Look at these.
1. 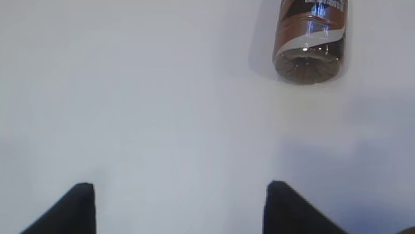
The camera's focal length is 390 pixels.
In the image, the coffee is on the right.
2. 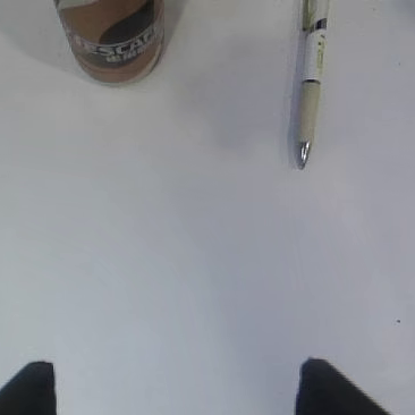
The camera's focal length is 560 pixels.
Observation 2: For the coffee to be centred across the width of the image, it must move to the right.
